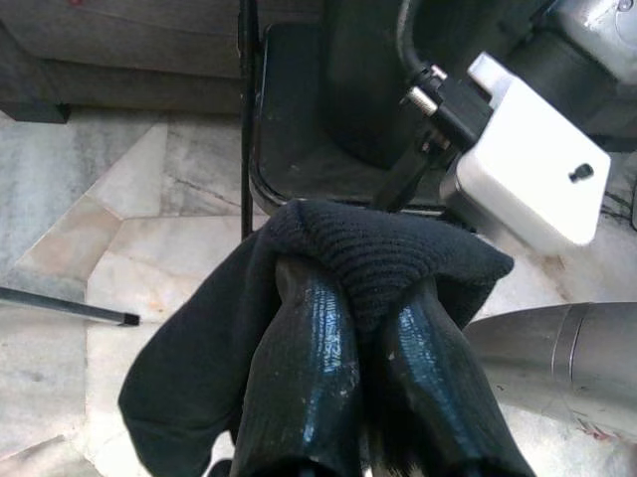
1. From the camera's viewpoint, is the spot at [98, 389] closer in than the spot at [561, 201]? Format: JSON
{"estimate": false}
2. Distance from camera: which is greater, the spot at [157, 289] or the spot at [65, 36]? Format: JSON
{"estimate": "spot at [157, 289]"}
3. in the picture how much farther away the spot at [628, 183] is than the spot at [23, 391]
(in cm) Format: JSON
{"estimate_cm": 35.5}
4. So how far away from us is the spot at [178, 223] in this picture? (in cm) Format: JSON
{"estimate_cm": 83.3}
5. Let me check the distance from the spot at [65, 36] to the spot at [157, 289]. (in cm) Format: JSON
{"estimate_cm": 46.4}
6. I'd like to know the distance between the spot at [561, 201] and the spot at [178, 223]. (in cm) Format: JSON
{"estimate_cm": 80.6}
